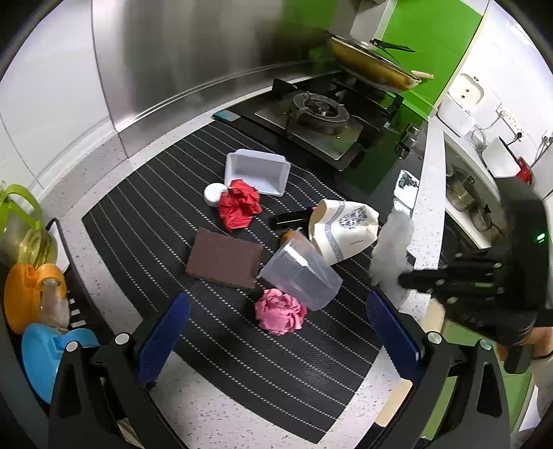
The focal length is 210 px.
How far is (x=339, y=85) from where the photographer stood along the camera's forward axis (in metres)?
0.565

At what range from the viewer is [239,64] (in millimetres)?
353

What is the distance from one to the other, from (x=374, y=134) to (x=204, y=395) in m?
0.480

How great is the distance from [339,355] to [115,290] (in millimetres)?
275

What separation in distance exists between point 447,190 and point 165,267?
1449 millimetres

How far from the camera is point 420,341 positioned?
0.062 metres

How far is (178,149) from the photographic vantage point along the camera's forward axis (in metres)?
0.312

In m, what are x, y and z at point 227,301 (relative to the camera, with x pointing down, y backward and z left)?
(0.073, -0.217, 0.055)

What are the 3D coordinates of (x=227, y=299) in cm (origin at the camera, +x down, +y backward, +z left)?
(7.1, -21.8, 5.6)

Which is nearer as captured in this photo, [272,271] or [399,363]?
[399,363]

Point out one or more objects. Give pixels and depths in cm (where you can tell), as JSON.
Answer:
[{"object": "white tray", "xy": [258, 171], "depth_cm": 27.3}, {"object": "pink paper ball", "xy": [280, 311], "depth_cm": 18.8}, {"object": "white patterned paper bag", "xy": [340, 228], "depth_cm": 27.5}, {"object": "pan", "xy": [373, 69], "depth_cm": 41.4}, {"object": "gas stove", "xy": [321, 117], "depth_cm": 35.4}, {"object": "clear plastic cup", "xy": [301, 276]}]

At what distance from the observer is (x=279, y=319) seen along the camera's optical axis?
18.5cm

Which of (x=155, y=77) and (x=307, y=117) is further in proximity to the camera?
(x=307, y=117)

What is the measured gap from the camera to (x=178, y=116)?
1.071ft

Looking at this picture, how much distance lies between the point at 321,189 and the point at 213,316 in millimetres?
233

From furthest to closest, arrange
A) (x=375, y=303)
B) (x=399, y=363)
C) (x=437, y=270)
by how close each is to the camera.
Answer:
1. (x=437, y=270)
2. (x=375, y=303)
3. (x=399, y=363)

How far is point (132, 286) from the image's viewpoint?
0.201 m

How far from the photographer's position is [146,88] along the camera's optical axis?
0.767 feet
